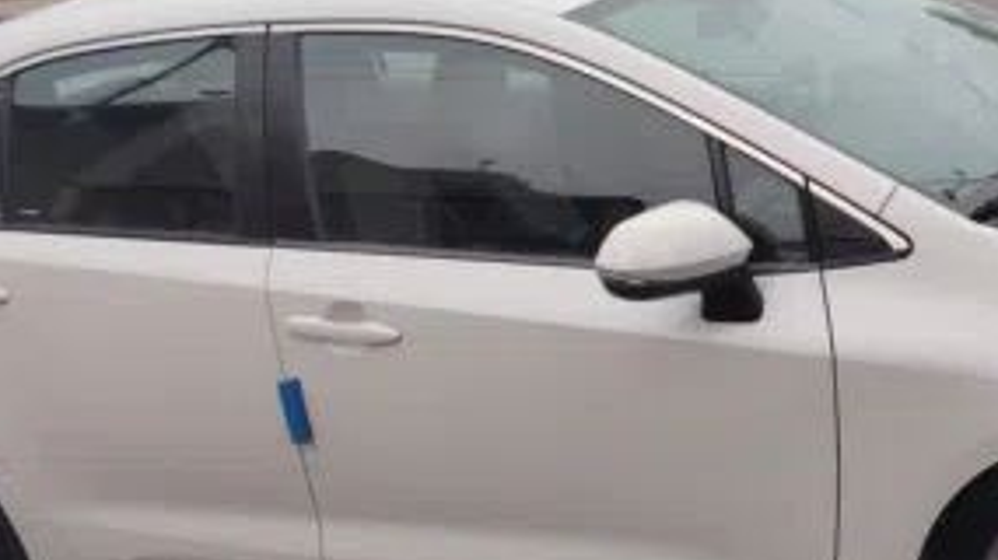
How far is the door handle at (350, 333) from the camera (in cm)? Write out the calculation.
Opposite edges: (284, 327), (402, 337)
Real size ≈ 21.8 cm
Size in the image = sqrt((402 - 284)^2 + (337 - 327)^2) = 118 px
Focal length ≈ 1550 px
Distance from the camera = focal length * real size / size in the image = 1550 * 21.8 / 118 = 286.4 cm
